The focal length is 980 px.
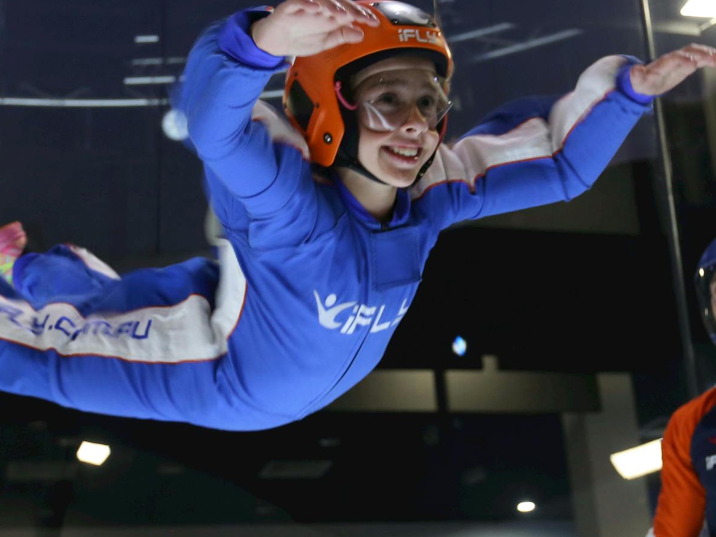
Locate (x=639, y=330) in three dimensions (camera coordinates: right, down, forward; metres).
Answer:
(0.96, 0.21, 3.40)

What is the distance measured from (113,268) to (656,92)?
1826 millimetres

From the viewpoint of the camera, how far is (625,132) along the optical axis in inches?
81.8

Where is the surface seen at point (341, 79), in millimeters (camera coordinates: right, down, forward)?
(-32, -353, 1814)

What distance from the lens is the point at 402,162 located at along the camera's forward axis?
5.85ft

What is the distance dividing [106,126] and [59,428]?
1.01m

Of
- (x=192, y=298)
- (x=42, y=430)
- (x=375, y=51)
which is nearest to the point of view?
(x=375, y=51)

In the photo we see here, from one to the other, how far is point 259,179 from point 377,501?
69.5 inches

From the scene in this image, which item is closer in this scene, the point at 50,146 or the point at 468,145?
the point at 468,145

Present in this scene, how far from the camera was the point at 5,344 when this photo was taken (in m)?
2.01

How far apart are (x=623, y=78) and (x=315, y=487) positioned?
1.66 meters

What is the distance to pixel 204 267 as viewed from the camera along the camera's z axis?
2.21 m

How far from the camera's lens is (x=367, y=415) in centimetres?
317

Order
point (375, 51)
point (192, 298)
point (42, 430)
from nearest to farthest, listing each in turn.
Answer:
point (375, 51) < point (192, 298) < point (42, 430)

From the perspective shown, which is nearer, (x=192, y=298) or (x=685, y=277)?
(x=192, y=298)

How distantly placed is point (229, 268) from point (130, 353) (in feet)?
0.93

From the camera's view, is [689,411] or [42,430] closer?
[689,411]

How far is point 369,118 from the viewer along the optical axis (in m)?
1.79

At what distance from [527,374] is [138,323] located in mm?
1619

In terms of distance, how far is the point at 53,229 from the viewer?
3114mm

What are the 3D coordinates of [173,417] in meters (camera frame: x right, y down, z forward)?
(-0.40, 0.32, 2.11)

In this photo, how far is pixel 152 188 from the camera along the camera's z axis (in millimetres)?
3178

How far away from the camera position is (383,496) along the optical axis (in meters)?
3.11
